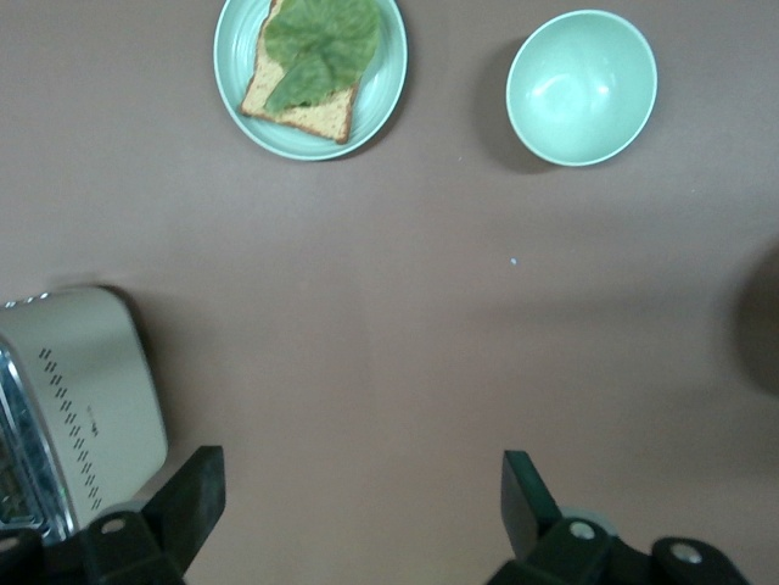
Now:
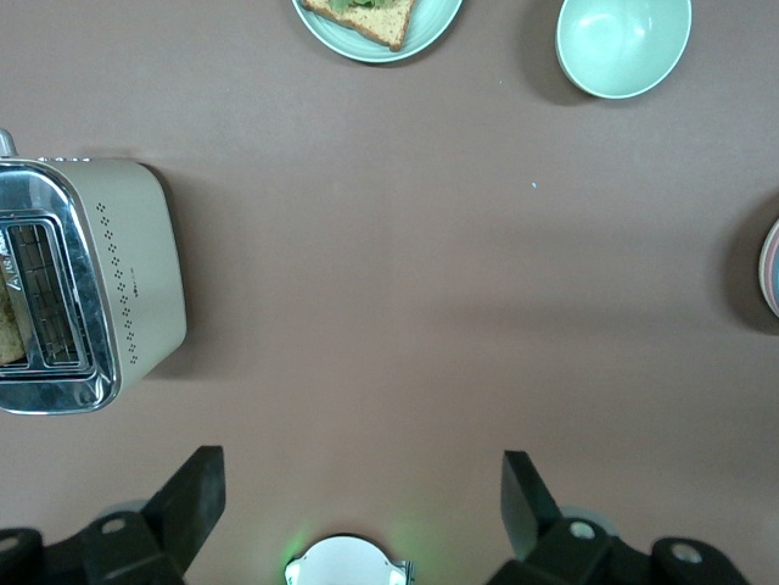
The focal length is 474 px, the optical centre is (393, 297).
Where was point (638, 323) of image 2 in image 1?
[658, 398]
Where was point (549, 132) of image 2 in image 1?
[522, 203]
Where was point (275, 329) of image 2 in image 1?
[259, 439]
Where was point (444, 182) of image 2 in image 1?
[415, 269]
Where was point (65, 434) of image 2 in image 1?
hidden
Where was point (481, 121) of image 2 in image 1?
[445, 201]
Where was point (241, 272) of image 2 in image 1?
[217, 383]
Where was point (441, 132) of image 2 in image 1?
[403, 218]
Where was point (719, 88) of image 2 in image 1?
[708, 132]
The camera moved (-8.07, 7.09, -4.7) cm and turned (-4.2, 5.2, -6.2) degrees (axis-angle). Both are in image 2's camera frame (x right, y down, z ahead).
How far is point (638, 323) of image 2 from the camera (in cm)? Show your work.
Match in image 1: (658, 398)
Lens distortion: small
Corrected for the turn = (658, 398) rotated by (4.2, -5.2, 6.2) degrees = (591, 383)
Shift in y = 383 − 323 = 60 px
Pixels from centre = 383 − 297 = 86 px
Depth = (focal length × move down − pixels from centre × move ahead) / shift = (474 × 7.09 − 86 × (-4.7)) / 60 = (3360.66 − (-404.2)) / 60 = 3764.86 / 60 = 62.7 cm
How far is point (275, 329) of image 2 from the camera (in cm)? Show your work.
Match in image 1: (259, 439)
Lens distortion: small
Corrected for the turn = (259, 439) rotated by (4.2, -5.2, 6.2) degrees = (201, 388)
Shift in x = 201 − 275 = -74 px
Pixels from centre = 201 − 393 = -192 px
Depth = (focal length × move right − pixels from centre × move ahead) / shift = (474 × (-8.07) − (-192) × (-4.7)) / (-74) = (-3825.18 − 902.4) / (-74) = -4727.58 / (-74) = 63.9 cm
